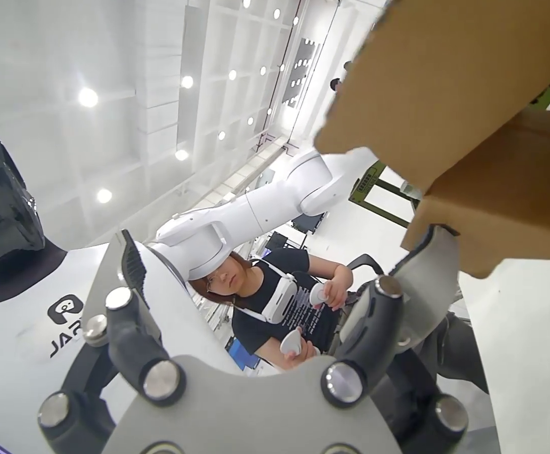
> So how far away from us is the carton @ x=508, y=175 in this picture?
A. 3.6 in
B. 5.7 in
A
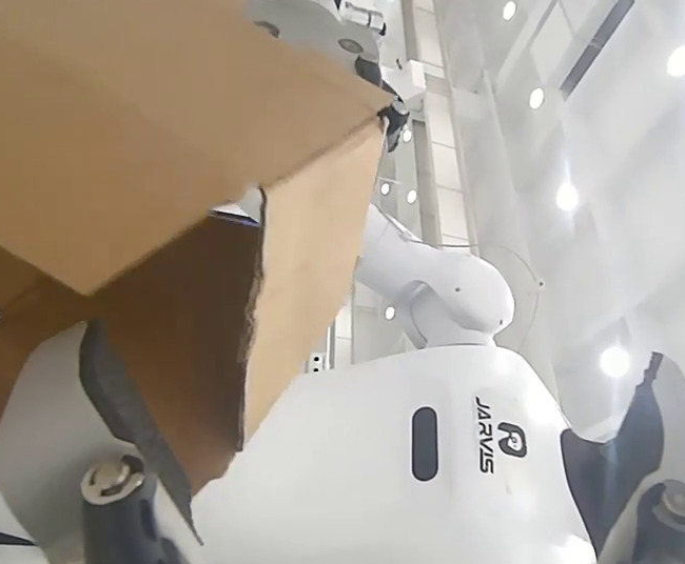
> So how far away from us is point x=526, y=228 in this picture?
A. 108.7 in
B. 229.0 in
B
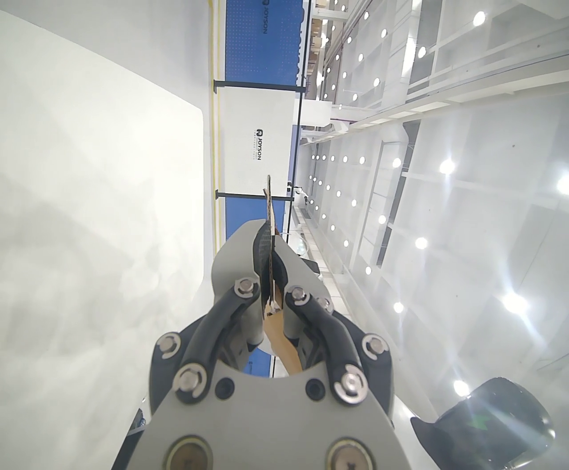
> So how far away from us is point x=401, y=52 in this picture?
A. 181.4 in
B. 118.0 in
A
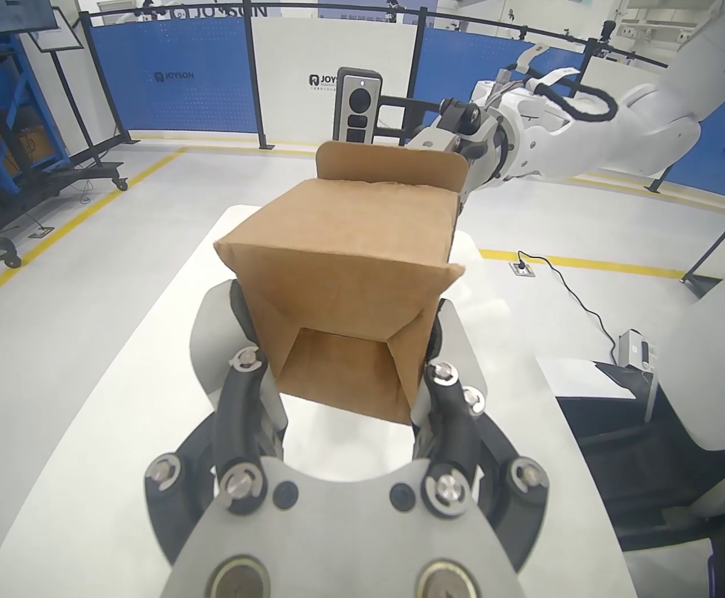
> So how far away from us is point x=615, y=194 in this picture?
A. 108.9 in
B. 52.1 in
A
